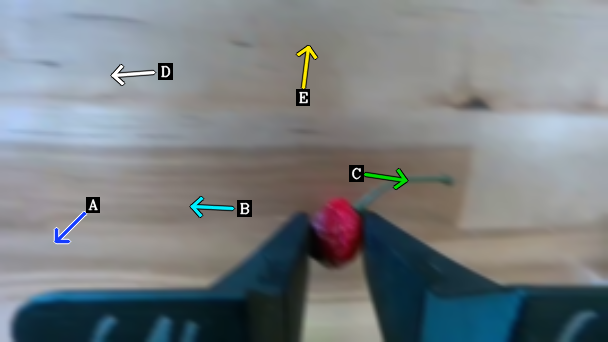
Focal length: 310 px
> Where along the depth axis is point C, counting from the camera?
11.5 cm
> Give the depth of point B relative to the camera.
11.2 cm
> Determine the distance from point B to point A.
5.2 cm
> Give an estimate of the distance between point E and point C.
5.8 cm
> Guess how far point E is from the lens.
9.9 cm
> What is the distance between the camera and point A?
11.2 cm
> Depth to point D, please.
9.7 cm
